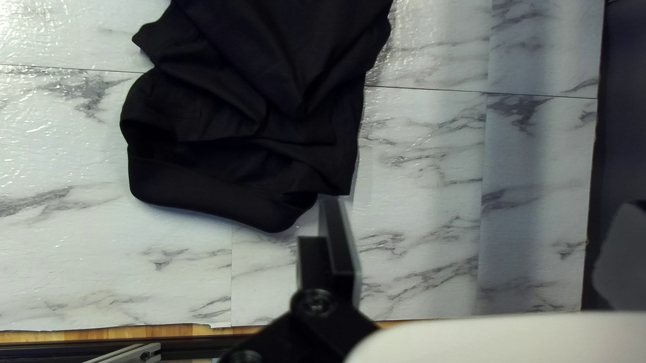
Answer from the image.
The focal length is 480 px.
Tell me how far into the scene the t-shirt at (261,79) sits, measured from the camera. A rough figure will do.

50 centimetres.

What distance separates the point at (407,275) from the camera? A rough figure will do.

59 centimetres.

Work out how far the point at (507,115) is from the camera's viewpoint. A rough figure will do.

62 centimetres.

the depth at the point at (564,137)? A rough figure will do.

65 centimetres.

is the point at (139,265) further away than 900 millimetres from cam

No.

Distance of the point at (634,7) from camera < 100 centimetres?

Yes.

